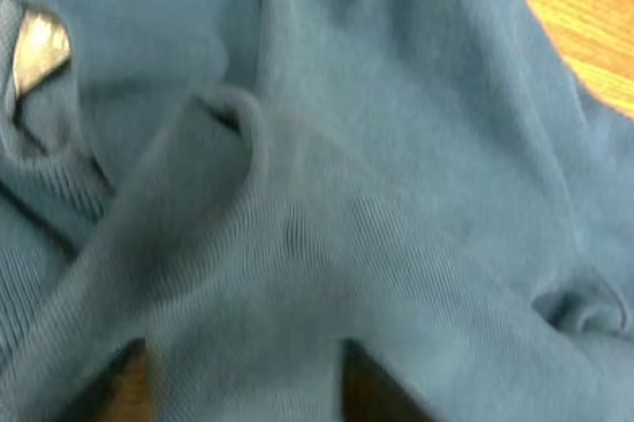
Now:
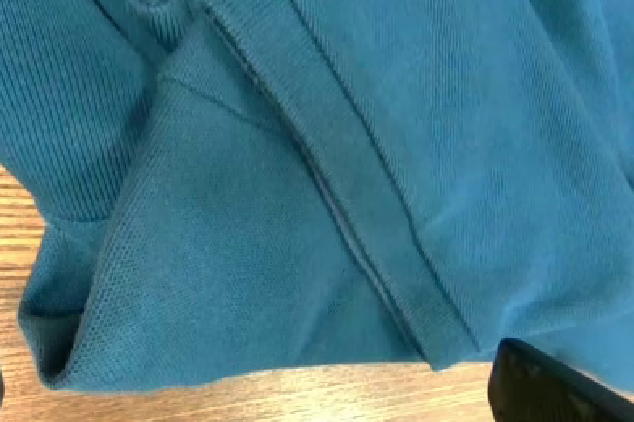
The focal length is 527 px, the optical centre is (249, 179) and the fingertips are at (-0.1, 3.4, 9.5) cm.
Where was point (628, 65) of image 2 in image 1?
[573, 172]
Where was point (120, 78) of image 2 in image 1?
out of view
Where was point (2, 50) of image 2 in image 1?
out of view
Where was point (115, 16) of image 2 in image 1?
out of view
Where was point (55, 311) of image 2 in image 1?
out of view
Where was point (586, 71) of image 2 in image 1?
[533, 181]
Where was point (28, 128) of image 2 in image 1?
out of view
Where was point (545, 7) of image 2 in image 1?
[484, 119]
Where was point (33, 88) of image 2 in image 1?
out of view
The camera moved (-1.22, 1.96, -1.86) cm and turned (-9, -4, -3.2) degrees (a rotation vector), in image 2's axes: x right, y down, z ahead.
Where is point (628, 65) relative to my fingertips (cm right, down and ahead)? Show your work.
Match in image 1: (573, 172)
Lens distortion: small
With the camera's turn undone = (573, 172) rotated by (9, 4, 3.2) degrees = (633, 106)
Shift in y = 106 - 65 = 41 px
Pixels from centre = 106 - 179 = -73 px
Depth = (focal length * move down - pixels from centre * move ahead) / shift = (527 * 1.96 - (-73) * (-1.86)) / 41 = (1032.92 - 135.78) / 41 = 897.14 / 41 = 21.9 cm
Right of the camera ~ 16.0 cm
Down from the camera ~ -4.8 cm
Offset = (right, down, depth) - fingertips = (16.0, -4.8, 21.9) - (-0.1, 3.4, 9.5) = (16.1, -8.2, 12.4) cm
Between the fingers? no
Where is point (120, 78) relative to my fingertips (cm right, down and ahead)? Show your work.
Match in image 1: out of view, so can't triangulate
Depth by eye ~ 12.9 cm
Right of the camera = (x - centre x) * depth / focal length = (120 - 249) * 12.9 / 527 = -3.2 cm
Down from the camera = (y - centre y) * depth / focal length = (78 - 179) * 12.9 / 527 = -2.5 cm
Offset = (right, down, depth) - fingertips = (-3.2, -2.5, 12.9) - (-0.1, 3.4, 9.5) = (-3.1, -5.9, 3.4) cm
Between the fingers? no
